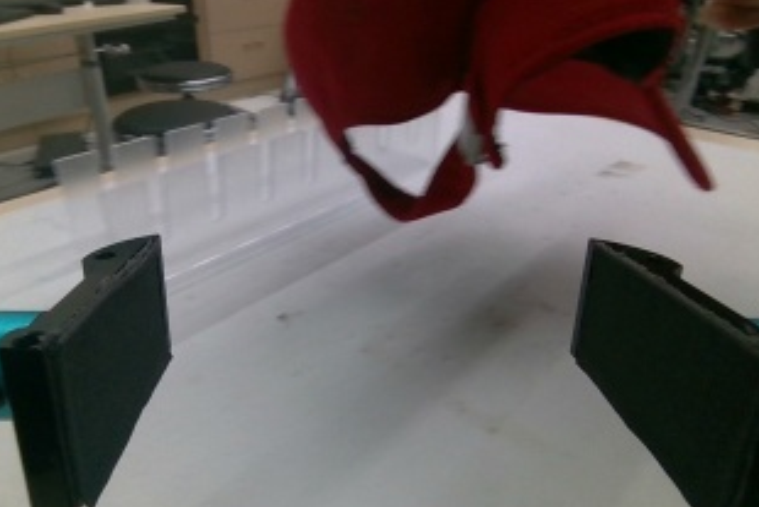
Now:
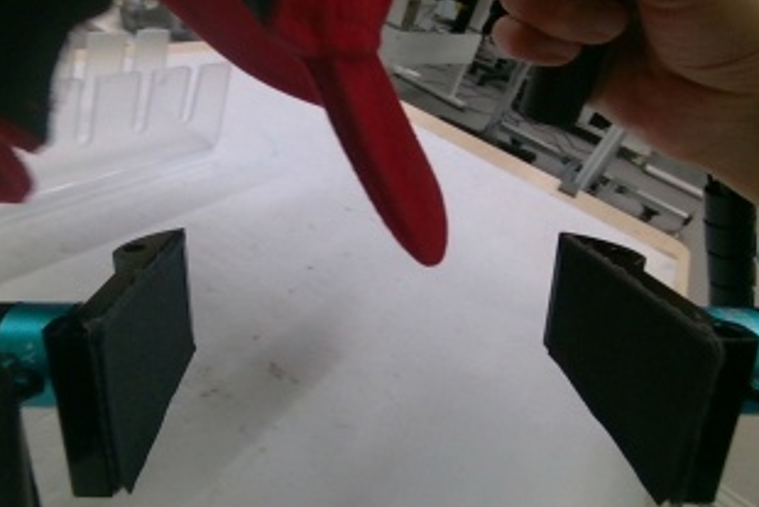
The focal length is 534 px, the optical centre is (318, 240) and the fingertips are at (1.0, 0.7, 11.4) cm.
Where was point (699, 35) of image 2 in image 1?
out of view
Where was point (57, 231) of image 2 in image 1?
[346, 232]
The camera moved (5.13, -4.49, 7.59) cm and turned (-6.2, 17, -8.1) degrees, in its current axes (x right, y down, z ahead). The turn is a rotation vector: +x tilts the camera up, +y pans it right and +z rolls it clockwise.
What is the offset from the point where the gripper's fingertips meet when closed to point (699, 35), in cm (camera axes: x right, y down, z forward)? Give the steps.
In image 1: out of view, so can't triangulate
Depth by eye ≈ 16.9 cm
Right of the camera ≈ 12.2 cm
Down from the camera ≈ -6.6 cm
From the fingertips = (right, down, depth) − fingertips = (12.2, -6.6, 16.9) − (1.0, 0.7, 11.4) = (11.2, -7.3, 5.5) cm
Between the fingers? no
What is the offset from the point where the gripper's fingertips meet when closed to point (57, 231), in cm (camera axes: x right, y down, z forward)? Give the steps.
In image 1: (346, 232)
Lens distortion: small
With the camera's turn undone = (346, 232) rotated by (6.2, -17, 8.1) degrees = (190, 165)
Disparity in x = 190 − 57 = 133 px
Pixels from centre = 190 − 318 = -128 px
Depth = (focal length × move right − pixels from centre × move ahead) ÷ disparity = (534 × 5.13 − (-128) × 7.59) ÷ 133 = (2739.42 − (-971.52)) ÷ 133 = 3710.94 ÷ 133 = 27.9 cm
Right of the camera ≈ -13.8 cm
Down from the camera ≈ -0.5 cm
From the fingertips = (right, down, depth) − fingertips = (-13.8, -0.5, 27.9) − (1.0, 0.7, 11.4) = (-14.8, -1.2, 16.5) cm
Between the fingers? no
